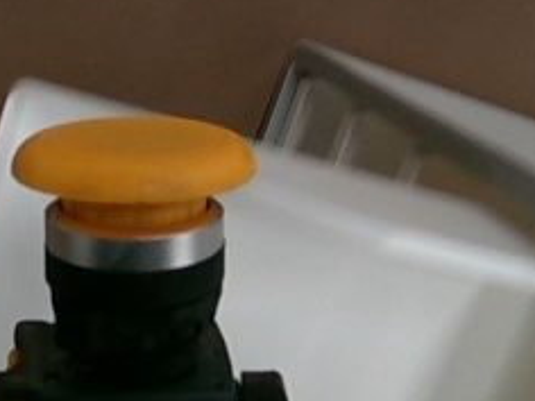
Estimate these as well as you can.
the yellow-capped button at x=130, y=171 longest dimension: 3.5 centimetres
